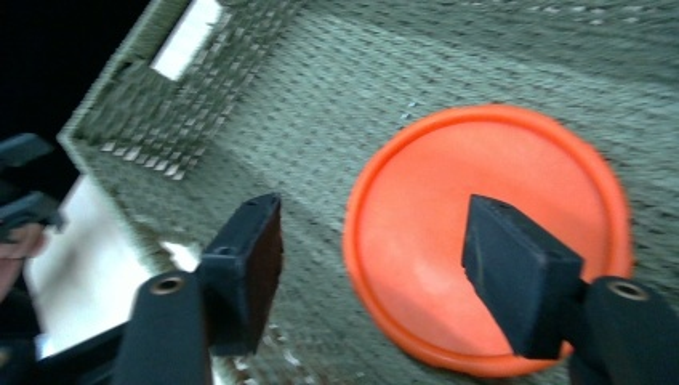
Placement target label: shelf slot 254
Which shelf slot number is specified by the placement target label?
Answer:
Shelf slot 254
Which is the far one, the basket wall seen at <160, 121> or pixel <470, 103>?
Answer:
the basket wall seen at <160, 121>
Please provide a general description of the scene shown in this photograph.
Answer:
The photograph looks down into a grey-green woven-textured basket containing a round, orange-red disc with a raised rim. Two dark gripper fingers extend into view from the lower part of the frame, one of them overlapping the disc. Beyond the basket on the left, a pale surface and a very dark area are visible.
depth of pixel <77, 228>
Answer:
48.0 cm
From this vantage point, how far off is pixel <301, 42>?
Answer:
35.0 cm
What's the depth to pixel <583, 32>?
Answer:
21.5 cm
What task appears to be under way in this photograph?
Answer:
The gripper appears to be either picking up a round, orange-red object from a basket or placing it there.
